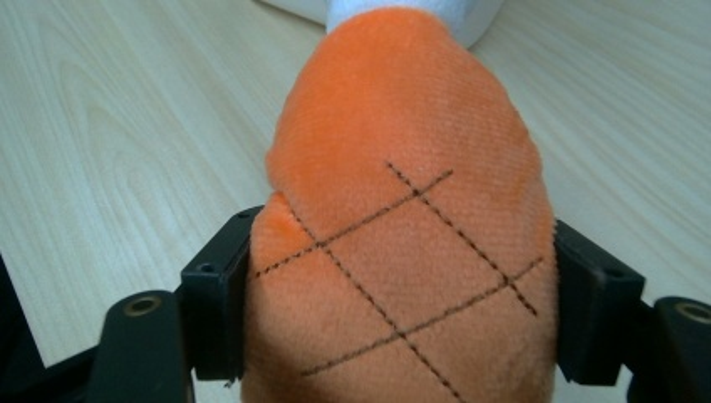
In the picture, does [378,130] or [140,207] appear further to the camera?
[140,207]

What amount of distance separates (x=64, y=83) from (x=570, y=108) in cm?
29.2

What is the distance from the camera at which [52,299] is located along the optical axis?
17.2cm

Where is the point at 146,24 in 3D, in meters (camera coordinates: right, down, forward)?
(-0.133, -0.113, 0.230)

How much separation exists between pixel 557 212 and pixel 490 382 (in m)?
0.136

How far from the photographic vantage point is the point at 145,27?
229 mm

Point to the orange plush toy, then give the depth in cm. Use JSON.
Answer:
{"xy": [403, 227], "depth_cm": 6.6}

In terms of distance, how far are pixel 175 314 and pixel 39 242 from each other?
0.578 ft

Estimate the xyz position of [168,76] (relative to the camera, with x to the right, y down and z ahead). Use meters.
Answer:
(-0.111, -0.074, 0.215)

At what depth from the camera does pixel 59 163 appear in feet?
0.648

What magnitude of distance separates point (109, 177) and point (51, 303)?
2.60 inches

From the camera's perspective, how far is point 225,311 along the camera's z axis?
0.067 m

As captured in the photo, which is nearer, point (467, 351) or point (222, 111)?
point (467, 351)

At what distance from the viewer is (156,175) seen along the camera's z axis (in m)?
0.193

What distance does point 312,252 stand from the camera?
6.8 cm

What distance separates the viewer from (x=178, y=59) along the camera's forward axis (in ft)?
0.720

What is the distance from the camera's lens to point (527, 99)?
0.652 feet
